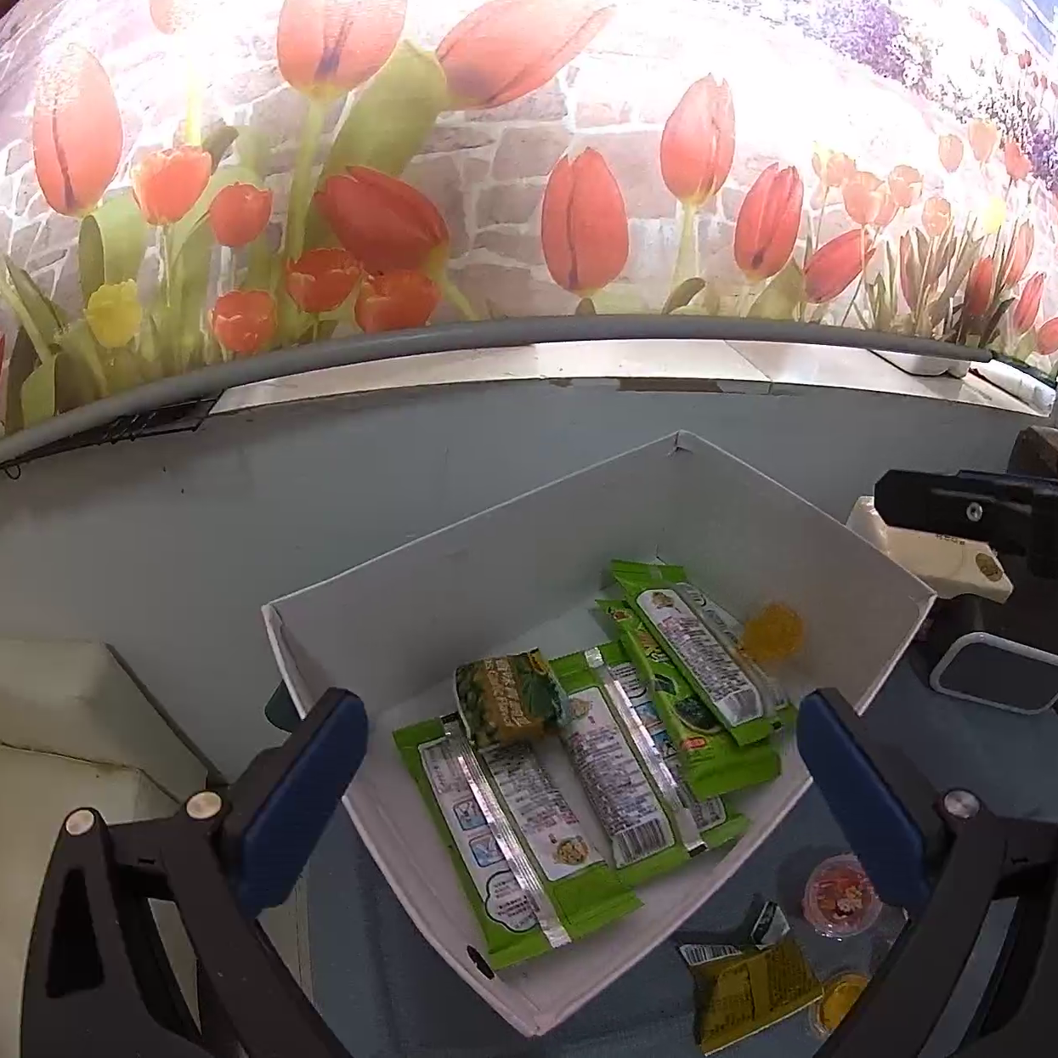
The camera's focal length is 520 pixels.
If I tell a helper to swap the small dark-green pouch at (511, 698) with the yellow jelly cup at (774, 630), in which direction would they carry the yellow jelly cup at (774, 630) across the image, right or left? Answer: left
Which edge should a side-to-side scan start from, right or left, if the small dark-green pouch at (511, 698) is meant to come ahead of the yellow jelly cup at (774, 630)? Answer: left
